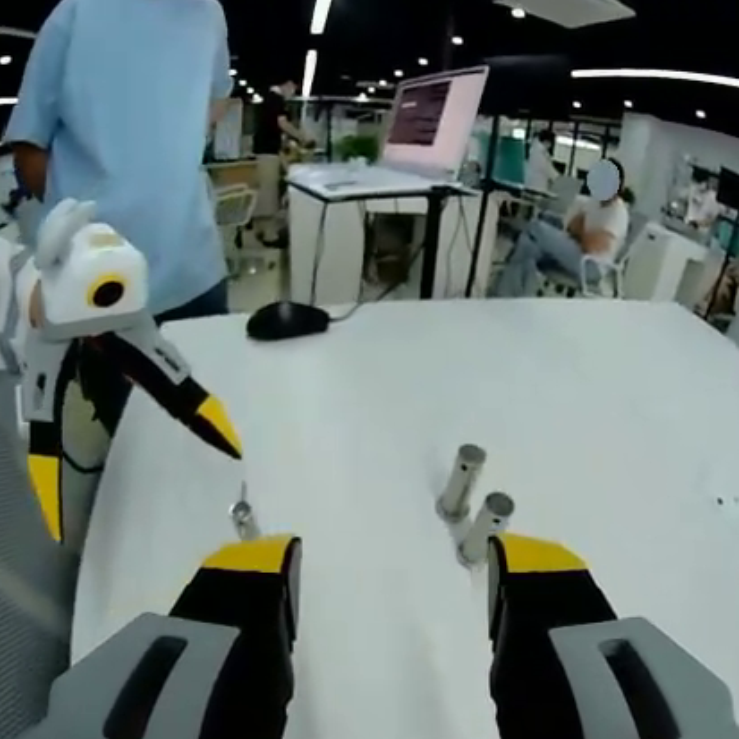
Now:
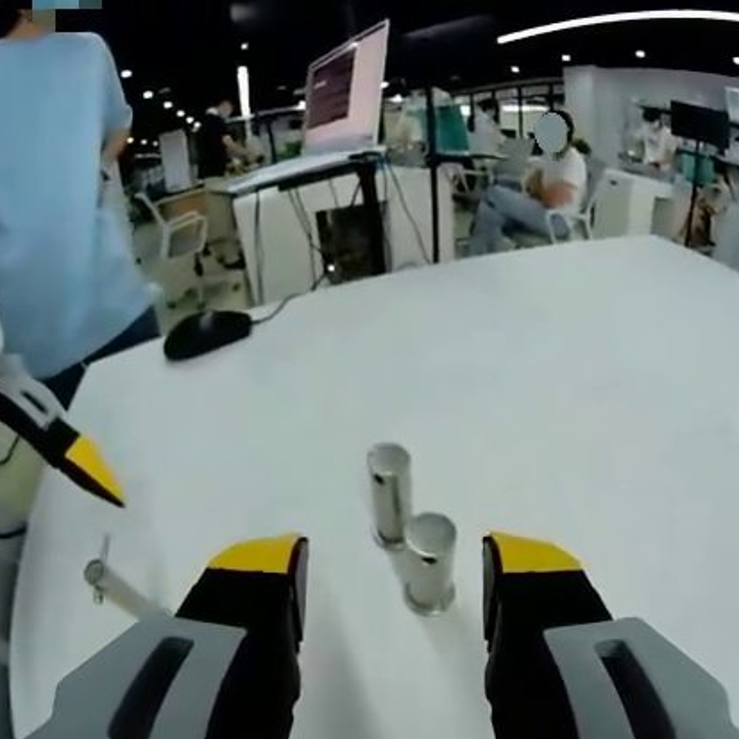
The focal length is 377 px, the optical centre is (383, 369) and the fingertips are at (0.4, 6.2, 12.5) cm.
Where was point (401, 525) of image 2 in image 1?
[463, 503]
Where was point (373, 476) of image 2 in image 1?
[458, 465]
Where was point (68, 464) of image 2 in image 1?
[197, 418]
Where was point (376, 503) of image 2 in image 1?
[450, 486]
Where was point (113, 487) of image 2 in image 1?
[236, 443]
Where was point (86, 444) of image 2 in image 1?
[216, 404]
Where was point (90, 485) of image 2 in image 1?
[214, 439]
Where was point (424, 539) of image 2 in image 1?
[497, 507]
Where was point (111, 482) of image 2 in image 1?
[235, 439]
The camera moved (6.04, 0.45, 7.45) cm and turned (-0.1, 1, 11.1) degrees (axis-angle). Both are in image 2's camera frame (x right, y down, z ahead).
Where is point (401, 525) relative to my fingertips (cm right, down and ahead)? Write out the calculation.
Match in image 1: (463, 503)
Lens distortion: too large to triangulate
Depth by eye ≈ 17.8 cm
Right of the camera ≈ 0.9 cm
Down from the camera ≈ 7.9 cm
Offset = (right, down, depth) - fingertips = (0.9, 7.9, 17.8) - (0.4, 6.2, 12.5) = (0.5, 1.7, 5.3) cm
Is that point where the fingertips would close? no
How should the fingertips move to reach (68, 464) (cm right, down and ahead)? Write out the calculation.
Match in image 1: (197, 418)
Lens distortion: too large to triangulate
Depth by eye ≈ 16.1 cm
Right of the camera ≈ -18.9 cm
Down from the camera ≈ 5.7 cm
Offset = (right, down, depth) - fingertips = (-18.9, 5.7, 16.1) - (0.4, 6.2, 12.5) = (-19.3, -0.5, 3.6) cm
Is that point where the fingertips would close? no
